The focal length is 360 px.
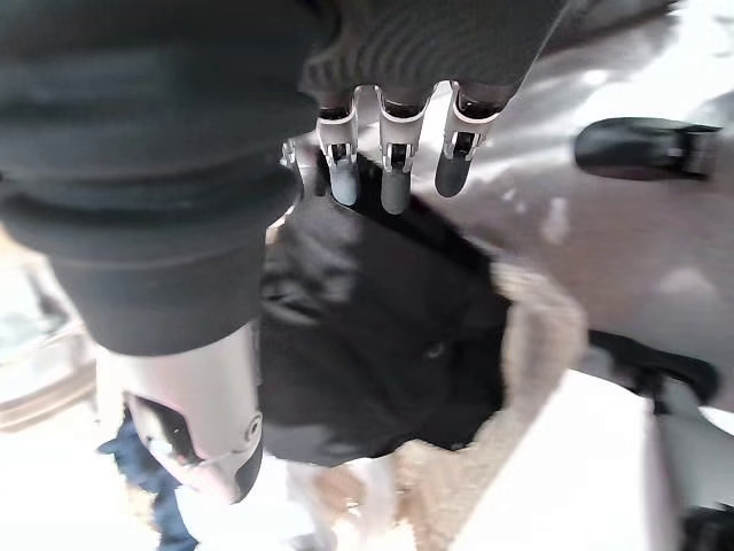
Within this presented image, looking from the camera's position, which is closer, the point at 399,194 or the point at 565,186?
the point at 399,194

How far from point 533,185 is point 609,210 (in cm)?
10.5

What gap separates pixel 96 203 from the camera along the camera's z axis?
0.047m

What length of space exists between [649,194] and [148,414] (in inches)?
24.27

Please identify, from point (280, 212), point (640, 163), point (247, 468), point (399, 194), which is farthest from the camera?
point (640, 163)

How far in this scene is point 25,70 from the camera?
0.036 meters

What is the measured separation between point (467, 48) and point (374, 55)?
0.018 meters

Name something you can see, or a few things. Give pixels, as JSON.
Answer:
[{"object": "black garment", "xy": [379, 334]}]

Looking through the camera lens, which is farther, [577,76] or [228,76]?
[577,76]

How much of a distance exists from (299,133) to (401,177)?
0.114 m

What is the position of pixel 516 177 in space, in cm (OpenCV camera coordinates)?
(25.2, -17.4, 54.8)

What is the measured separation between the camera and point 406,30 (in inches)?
2.47

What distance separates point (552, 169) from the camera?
52.2cm

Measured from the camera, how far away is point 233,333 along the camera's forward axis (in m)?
0.067

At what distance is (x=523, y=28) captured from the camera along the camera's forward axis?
6.6 cm

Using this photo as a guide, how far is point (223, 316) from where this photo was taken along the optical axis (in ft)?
0.208

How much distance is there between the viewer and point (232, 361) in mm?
69

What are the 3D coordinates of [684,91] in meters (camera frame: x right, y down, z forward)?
(0.400, -0.242, 0.428)
